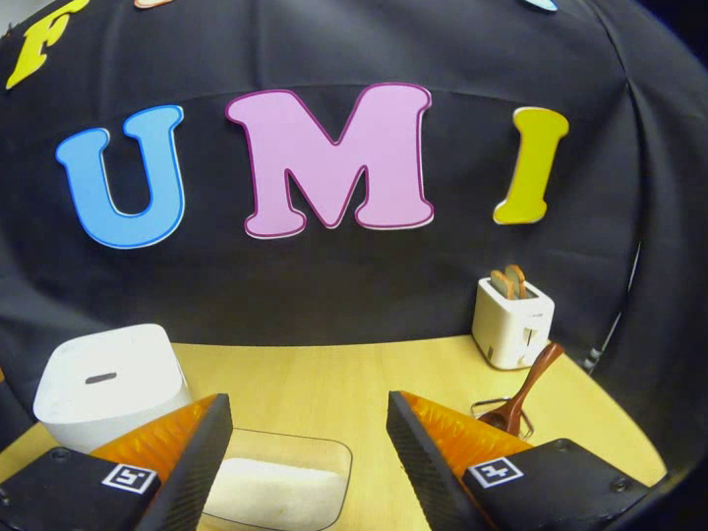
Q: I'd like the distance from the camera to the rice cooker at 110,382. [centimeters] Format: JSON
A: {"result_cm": 30.3}
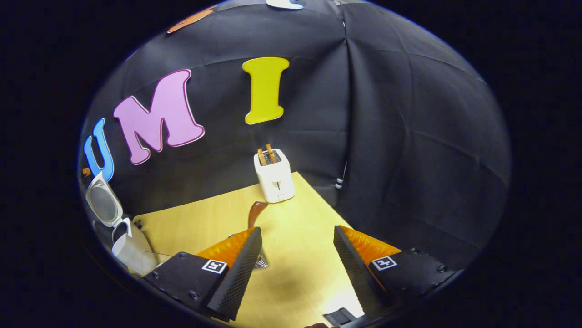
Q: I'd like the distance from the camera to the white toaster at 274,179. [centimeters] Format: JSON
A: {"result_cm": 52.0}
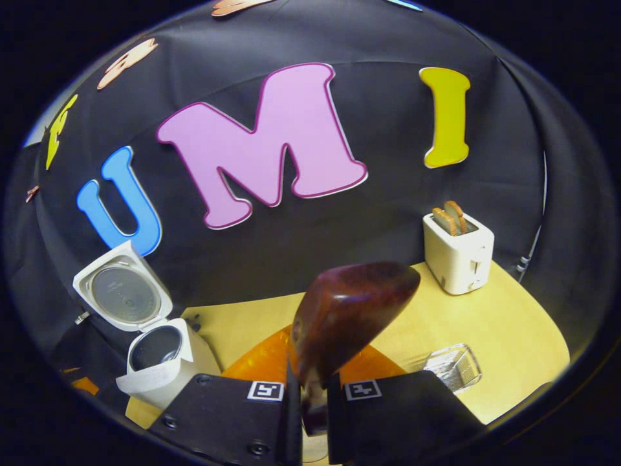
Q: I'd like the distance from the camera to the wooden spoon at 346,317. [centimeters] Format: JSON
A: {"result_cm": 5.2}
